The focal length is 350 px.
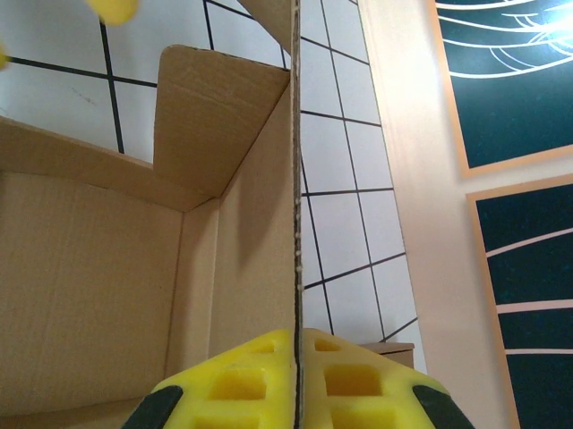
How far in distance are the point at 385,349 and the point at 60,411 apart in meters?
0.296

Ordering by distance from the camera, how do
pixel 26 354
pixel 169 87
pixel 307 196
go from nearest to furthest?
pixel 169 87 → pixel 26 354 → pixel 307 196

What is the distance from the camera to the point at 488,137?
0.447 meters

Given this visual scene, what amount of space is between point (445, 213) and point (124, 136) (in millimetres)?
416

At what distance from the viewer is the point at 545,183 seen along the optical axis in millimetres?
410

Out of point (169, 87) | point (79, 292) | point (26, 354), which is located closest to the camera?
point (169, 87)

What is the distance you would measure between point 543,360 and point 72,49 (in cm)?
57.9

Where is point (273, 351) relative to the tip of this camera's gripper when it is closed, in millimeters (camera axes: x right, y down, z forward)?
(-5, -5, -15)

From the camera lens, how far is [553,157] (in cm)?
40.2

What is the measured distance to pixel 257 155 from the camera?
16.2 centimetres

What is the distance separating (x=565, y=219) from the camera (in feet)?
1.312

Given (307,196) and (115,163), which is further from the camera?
(307,196)

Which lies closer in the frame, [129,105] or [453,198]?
[129,105]

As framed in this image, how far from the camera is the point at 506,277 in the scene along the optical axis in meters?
0.446

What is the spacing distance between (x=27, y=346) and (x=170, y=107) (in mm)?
168

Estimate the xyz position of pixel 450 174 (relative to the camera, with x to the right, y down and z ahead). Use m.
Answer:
(0.226, -0.060, 0.483)

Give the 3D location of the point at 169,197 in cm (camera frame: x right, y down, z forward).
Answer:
(-8.5, -1.5, 25.7)

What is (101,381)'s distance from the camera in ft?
0.745

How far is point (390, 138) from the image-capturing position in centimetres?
53.9

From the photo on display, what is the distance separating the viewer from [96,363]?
8.93 inches

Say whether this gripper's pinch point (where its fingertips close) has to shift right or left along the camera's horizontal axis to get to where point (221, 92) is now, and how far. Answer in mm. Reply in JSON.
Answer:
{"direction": "left", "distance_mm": 28}

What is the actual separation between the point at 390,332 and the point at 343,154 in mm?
248

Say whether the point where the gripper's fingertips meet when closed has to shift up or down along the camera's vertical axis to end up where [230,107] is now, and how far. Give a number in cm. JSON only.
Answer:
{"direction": "up", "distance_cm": 8.1}

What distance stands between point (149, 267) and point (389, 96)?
438 mm

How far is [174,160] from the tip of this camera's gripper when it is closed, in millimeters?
143

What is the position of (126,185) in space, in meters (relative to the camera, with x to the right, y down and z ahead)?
(-0.110, -0.023, 0.243)

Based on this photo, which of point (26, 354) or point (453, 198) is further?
point (453, 198)
